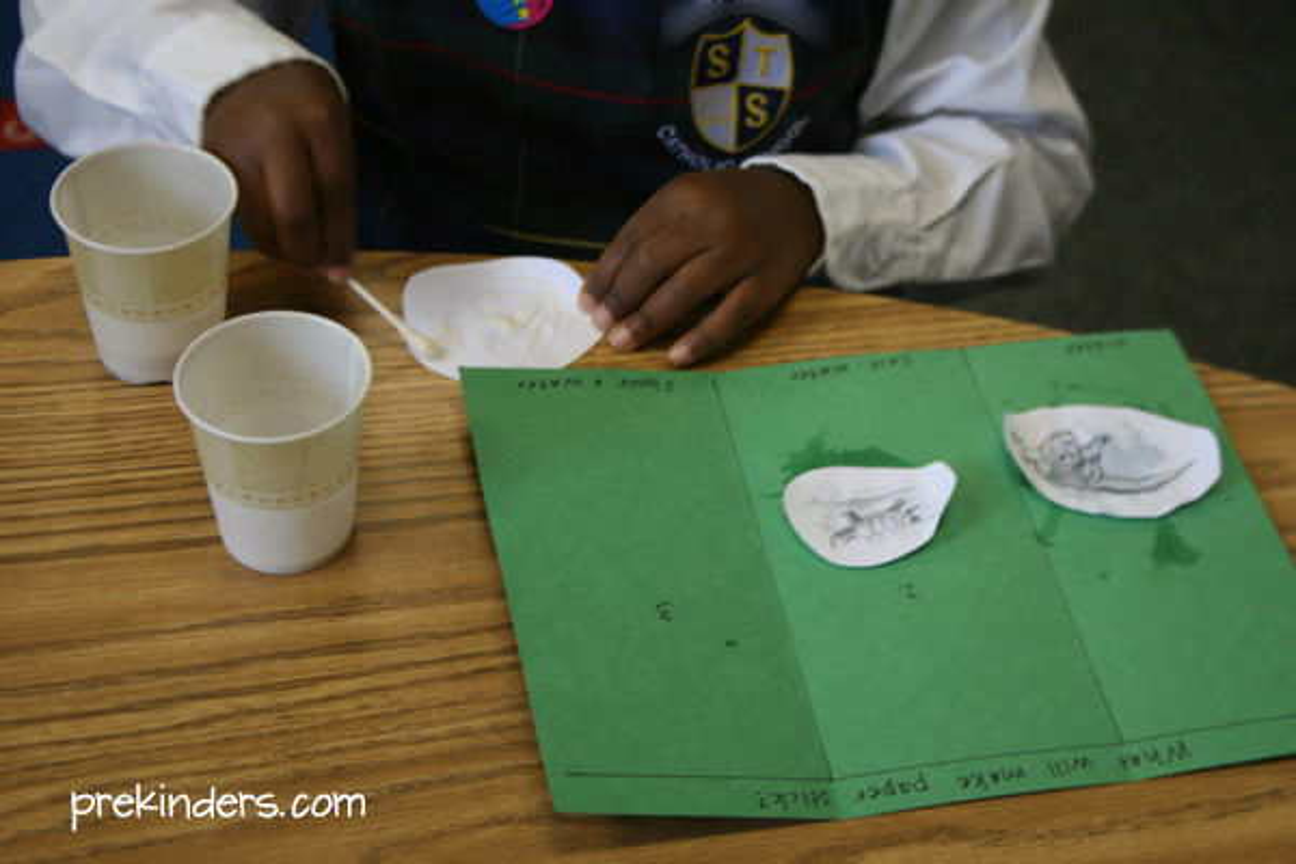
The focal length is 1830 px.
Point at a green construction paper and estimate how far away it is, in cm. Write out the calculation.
Location: (897, 642)
Edges: (502, 558), (1292, 616)
Size in the image = sqrt((1292 - 502)^2 + (616 - 558)^2) = 792 px
Actual size ≈ 29.2 cm
Depth = focal length * actual size / size in the image = 1830 * 29.2 / 792 = 67.5 cm
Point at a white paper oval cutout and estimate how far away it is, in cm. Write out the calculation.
Location: (1113, 459)
Edges: (1007, 443), (1219, 474)
Size in the image = sqrt((1219 - 1007)^2 + (474 - 443)^2) = 214 px
Actual size ≈ 8.6 cm
Depth = focal length * actual size / size in the image = 1830 * 8.6 / 214 = 73.5 cm
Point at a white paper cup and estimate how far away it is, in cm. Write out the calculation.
Location: (277, 433)
Edges: (266, 312), (290, 571)
Size in the image = sqrt((290 - 266)^2 + (571 - 312)^2) = 260 px
Actual size ≈ 9.1 cm
Depth = focal length * actual size / size in the image = 1830 * 9.1 / 260 = 64.0 cm
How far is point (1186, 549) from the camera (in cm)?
71.3
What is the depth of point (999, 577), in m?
0.687
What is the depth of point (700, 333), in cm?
74.4
